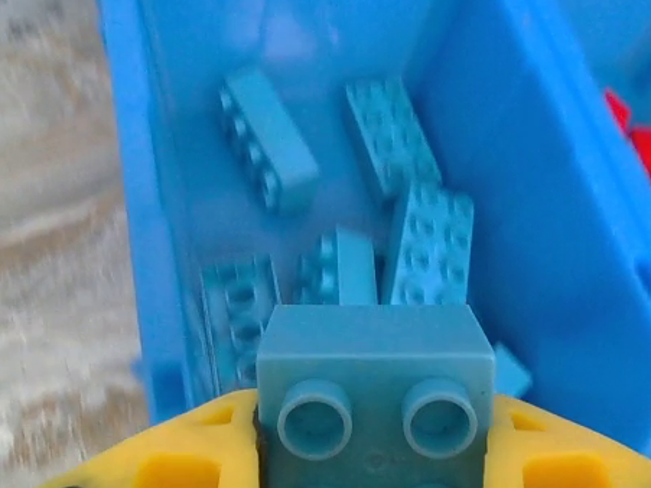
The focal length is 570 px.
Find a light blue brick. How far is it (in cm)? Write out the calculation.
Position in the image: (374, 435)
Endpoints: (260, 434), (487, 434)
Size in pixels = 487 - 260 = 227 px
Actual size: about 3.1 cm
Distance = focal length * actual size / size in pixels = 570 * 3.1 / 227 = 7.8 cm
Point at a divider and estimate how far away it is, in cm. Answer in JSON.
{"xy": [536, 117], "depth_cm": 20.8}
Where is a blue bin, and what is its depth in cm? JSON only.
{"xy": [130, 175], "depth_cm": 15.7}
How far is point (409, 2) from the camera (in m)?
0.262
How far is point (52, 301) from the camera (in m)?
0.246
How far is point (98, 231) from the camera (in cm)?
26.3
